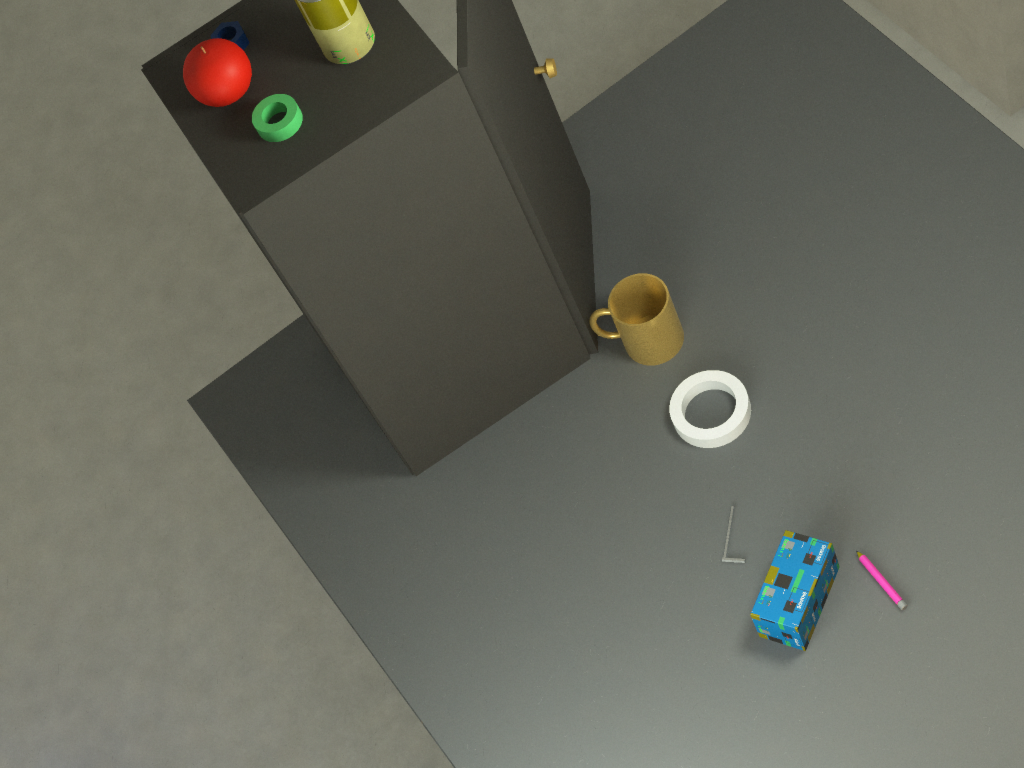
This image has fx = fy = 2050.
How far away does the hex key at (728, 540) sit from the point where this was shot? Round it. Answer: 9 feet
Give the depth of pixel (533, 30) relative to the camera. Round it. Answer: 14 feet
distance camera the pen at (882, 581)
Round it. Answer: 9 feet
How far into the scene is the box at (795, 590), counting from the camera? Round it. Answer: 8 feet
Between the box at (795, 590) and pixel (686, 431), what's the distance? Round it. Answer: 1 foot
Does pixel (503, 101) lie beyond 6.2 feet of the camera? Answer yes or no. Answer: Yes
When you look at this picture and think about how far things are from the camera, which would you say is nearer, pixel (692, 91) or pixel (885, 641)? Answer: Pixel (885, 641)
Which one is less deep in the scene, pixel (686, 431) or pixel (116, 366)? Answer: Pixel (686, 431)
